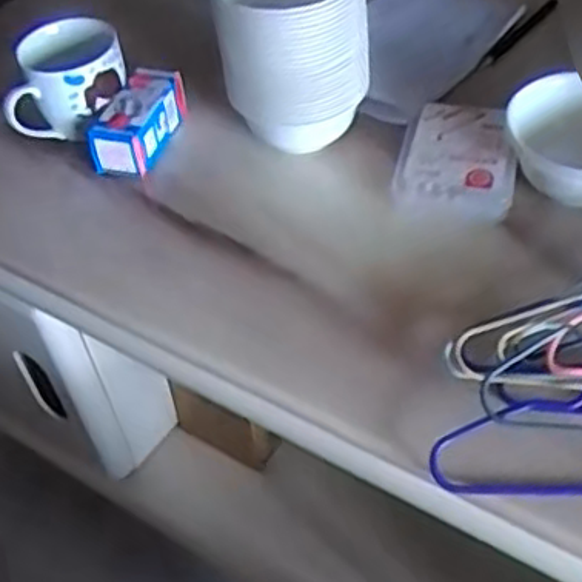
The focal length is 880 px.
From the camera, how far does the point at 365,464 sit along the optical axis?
1.809ft

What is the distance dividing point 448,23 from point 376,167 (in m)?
0.200

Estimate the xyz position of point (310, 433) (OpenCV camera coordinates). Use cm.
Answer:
(1.2, 9.1, 56.9)

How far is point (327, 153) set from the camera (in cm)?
70.6

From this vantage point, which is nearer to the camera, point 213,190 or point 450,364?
point 450,364

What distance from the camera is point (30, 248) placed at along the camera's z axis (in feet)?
2.236

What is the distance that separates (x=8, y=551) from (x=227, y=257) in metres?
0.555

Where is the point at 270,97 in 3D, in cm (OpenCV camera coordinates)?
(-1.5, -14.4, 64.6)

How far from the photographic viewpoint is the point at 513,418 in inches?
20.38

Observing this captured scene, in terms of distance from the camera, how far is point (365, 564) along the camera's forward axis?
896 mm

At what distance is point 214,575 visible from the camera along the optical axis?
93.9 centimetres

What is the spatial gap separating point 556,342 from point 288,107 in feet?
0.856

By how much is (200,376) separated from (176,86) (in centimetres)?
26.1

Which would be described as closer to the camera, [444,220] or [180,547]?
[444,220]

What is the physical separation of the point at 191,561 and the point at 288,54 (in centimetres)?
56.8

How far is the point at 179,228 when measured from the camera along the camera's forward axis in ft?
2.217

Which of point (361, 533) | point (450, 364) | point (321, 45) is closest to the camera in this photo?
point (450, 364)

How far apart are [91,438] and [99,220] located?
264mm

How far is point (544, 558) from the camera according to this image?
506mm

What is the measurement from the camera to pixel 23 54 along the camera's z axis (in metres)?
0.710

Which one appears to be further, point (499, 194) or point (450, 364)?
point (499, 194)

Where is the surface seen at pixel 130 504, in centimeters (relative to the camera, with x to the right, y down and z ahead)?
(-17.2, 22.8, 95.5)

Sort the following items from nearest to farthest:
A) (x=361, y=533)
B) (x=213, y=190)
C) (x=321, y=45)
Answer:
(x=321, y=45) < (x=213, y=190) < (x=361, y=533)
